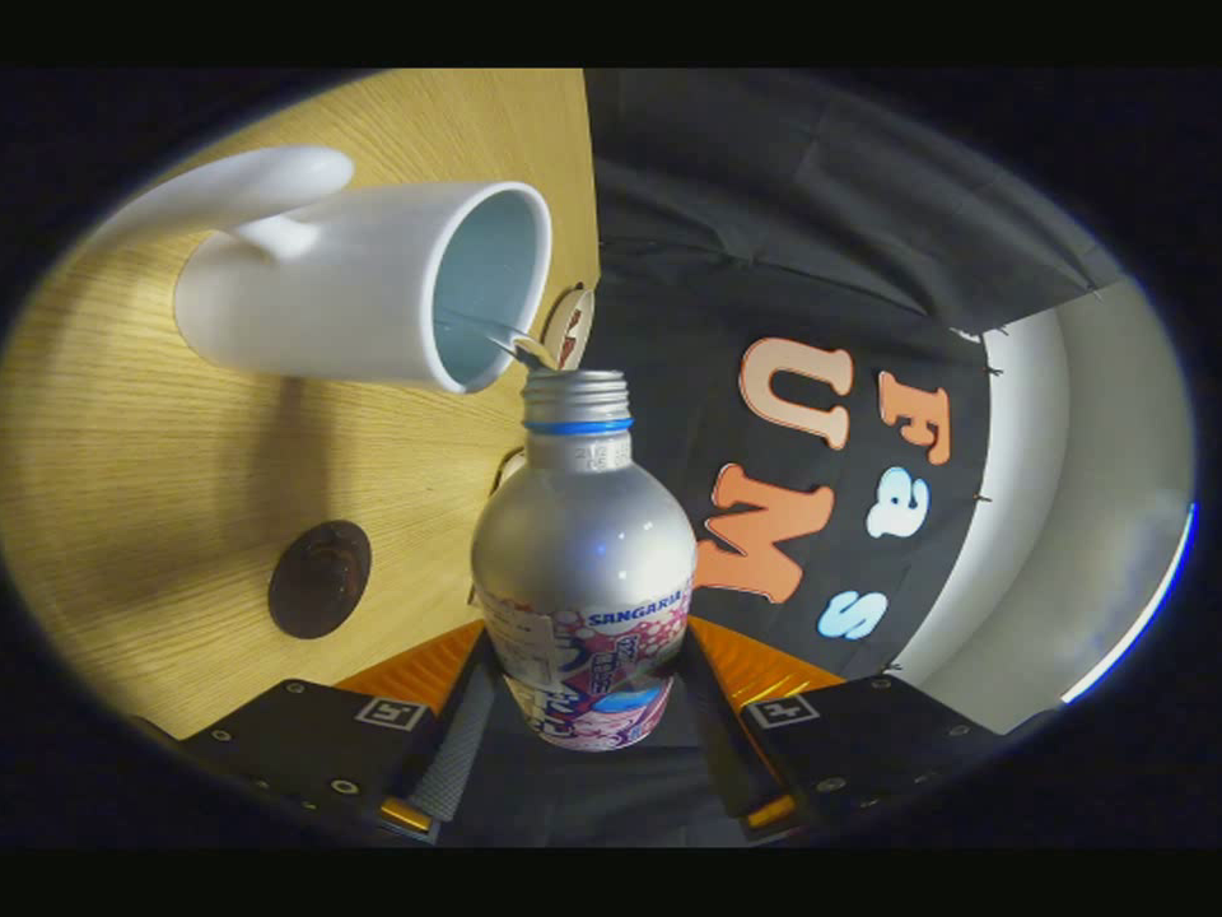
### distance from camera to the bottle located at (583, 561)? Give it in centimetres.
9.7 centimetres

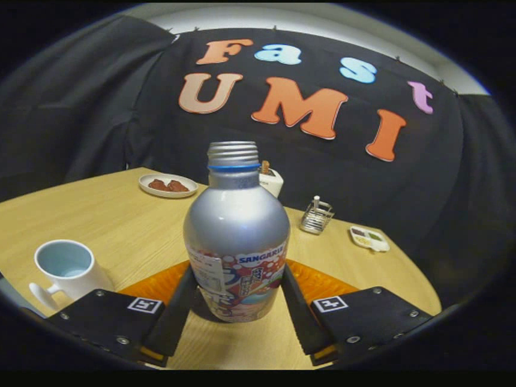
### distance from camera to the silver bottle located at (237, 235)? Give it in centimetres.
9.8 centimetres

